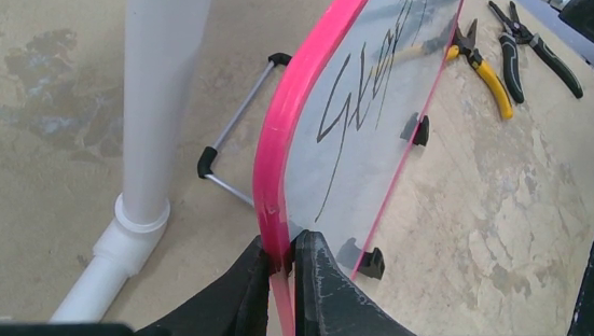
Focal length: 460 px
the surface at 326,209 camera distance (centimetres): 16.8
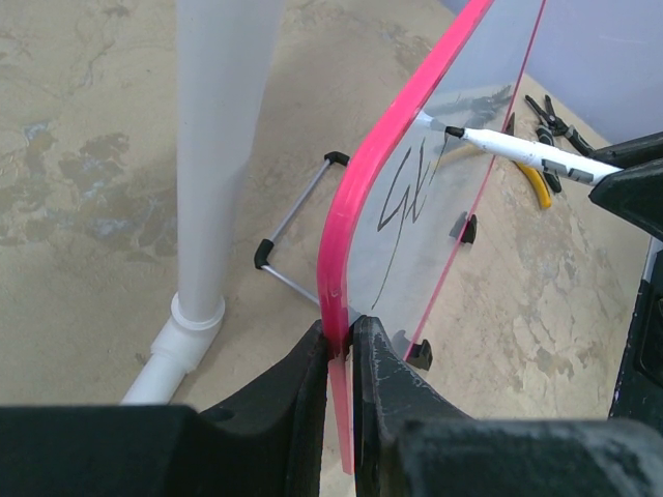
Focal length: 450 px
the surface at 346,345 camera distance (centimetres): 12.6
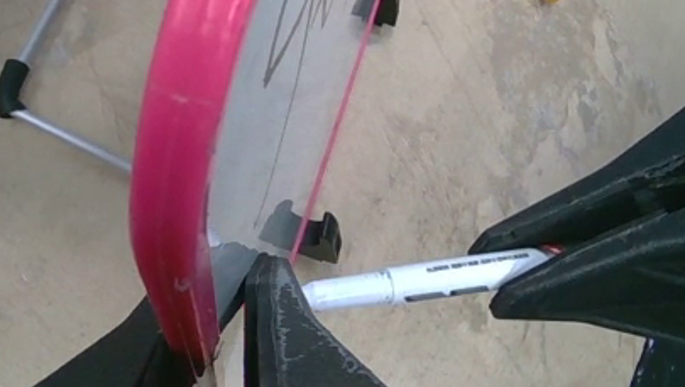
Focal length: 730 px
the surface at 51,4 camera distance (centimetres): 33.2
